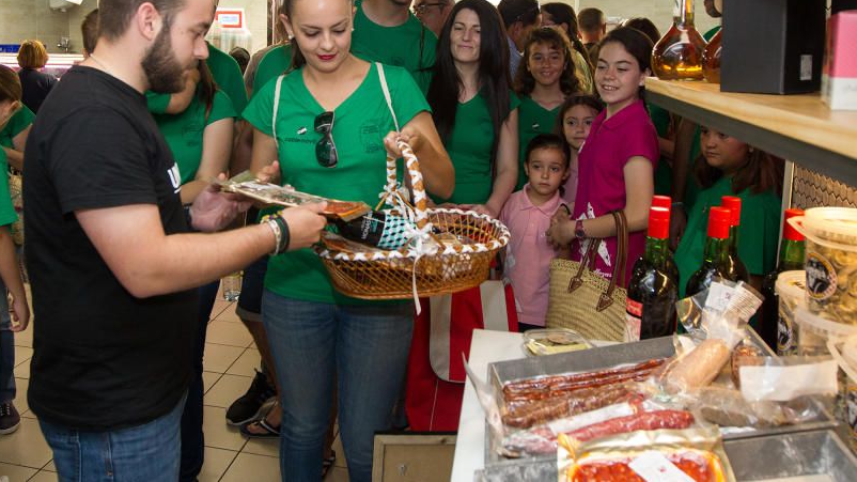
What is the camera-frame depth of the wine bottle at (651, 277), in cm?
184.6
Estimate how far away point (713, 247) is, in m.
1.786
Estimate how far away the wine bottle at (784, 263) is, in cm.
181.7
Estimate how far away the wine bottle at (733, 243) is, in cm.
178.4
